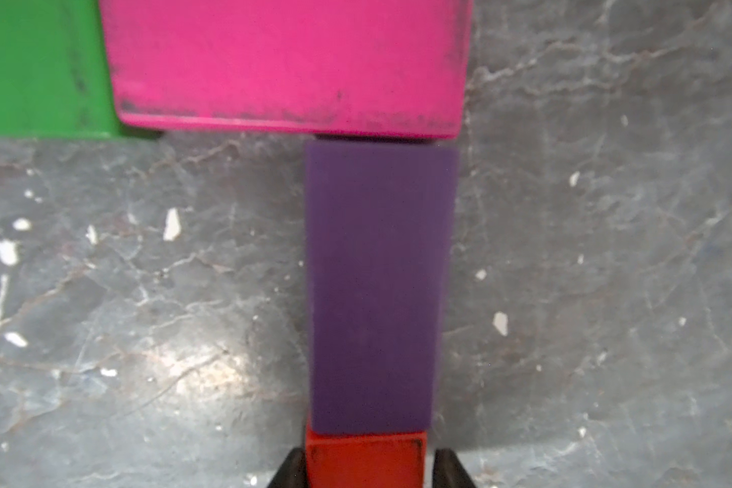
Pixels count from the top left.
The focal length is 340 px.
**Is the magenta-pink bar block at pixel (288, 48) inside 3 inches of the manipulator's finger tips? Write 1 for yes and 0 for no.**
0

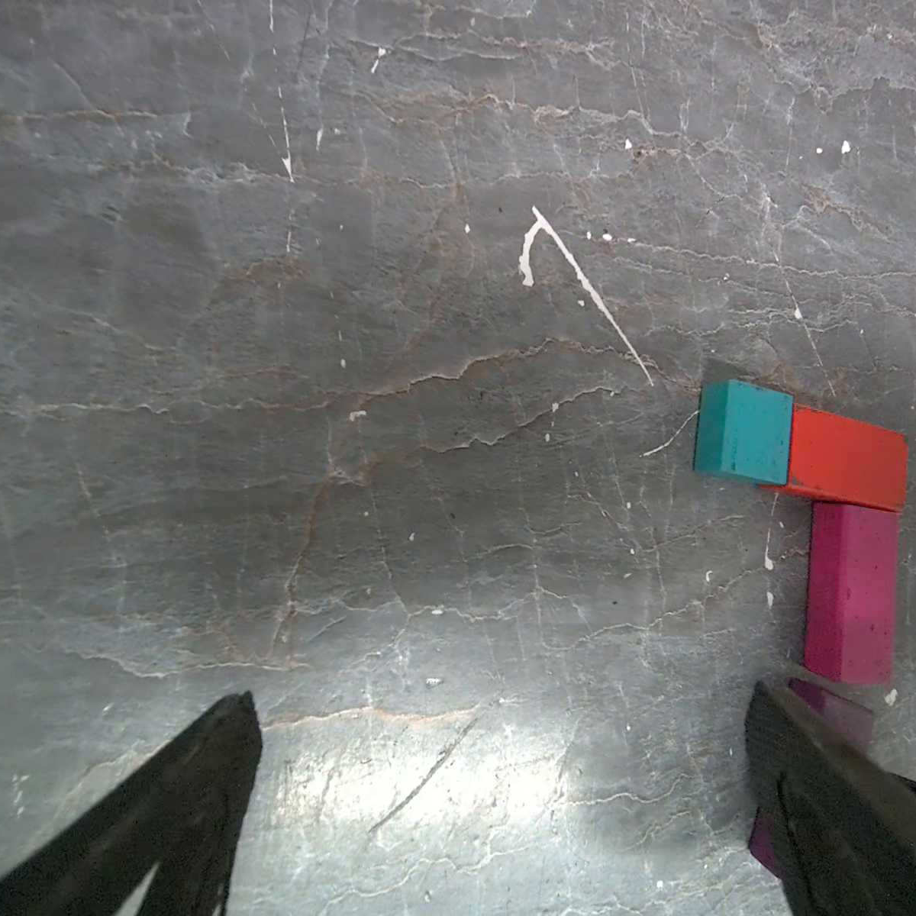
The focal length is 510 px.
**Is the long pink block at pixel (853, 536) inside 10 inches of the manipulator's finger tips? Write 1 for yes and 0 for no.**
1

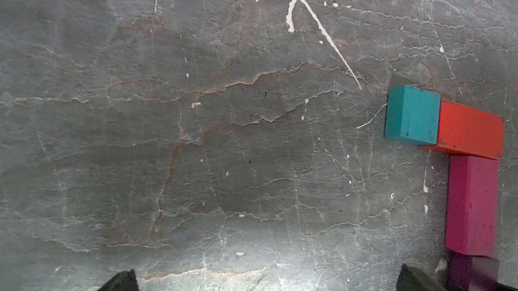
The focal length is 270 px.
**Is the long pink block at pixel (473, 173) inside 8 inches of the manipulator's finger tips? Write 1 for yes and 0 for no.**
1

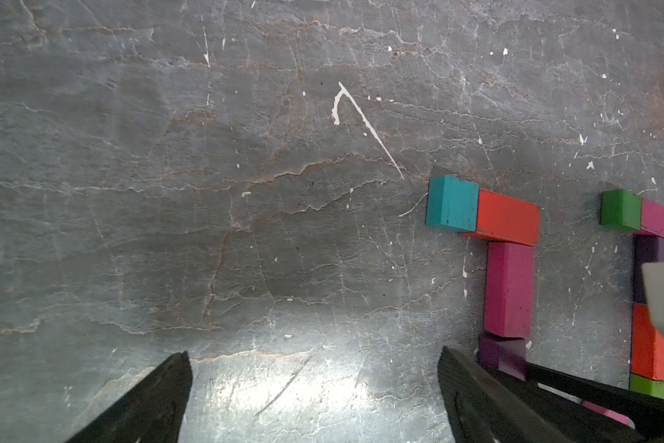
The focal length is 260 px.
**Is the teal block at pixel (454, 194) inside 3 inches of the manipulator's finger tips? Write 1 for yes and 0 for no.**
0

